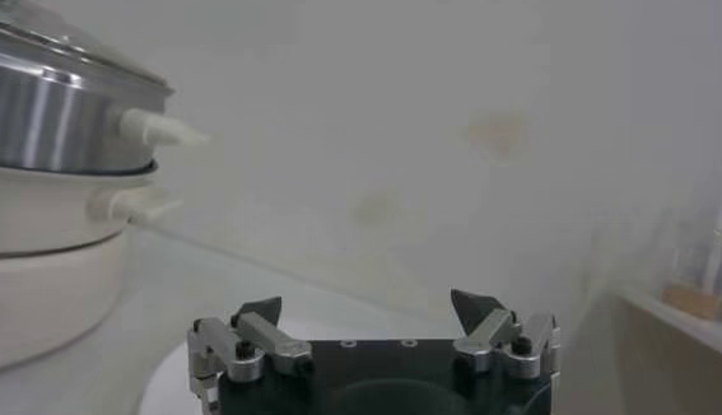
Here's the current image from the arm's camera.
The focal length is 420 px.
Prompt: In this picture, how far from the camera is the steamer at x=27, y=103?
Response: 23.7 centimeters

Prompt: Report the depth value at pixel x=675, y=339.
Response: 71.0 centimeters

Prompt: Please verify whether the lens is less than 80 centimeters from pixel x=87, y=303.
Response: Yes

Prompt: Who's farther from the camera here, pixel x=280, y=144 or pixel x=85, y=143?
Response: Pixel x=280, y=144

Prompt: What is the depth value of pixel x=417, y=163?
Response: 67.4 centimeters

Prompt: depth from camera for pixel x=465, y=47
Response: 65.8 centimeters

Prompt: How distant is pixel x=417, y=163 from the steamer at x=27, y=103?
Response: 52.1 centimeters

